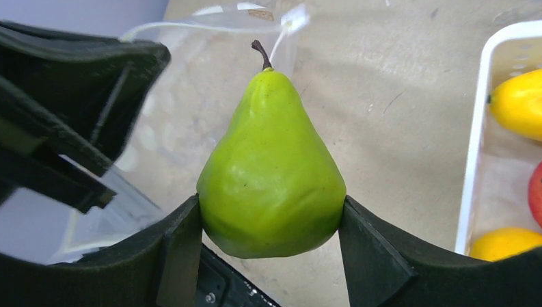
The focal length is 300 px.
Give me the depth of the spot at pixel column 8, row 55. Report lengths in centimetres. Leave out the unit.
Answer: 10.4
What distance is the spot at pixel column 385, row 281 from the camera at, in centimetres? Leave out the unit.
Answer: 8.2
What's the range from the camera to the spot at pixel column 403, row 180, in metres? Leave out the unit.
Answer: 0.299
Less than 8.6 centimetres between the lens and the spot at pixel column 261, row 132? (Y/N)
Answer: N
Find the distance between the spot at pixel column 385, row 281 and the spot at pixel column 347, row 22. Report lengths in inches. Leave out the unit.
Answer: 13.3
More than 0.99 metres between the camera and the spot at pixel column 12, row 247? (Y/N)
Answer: N
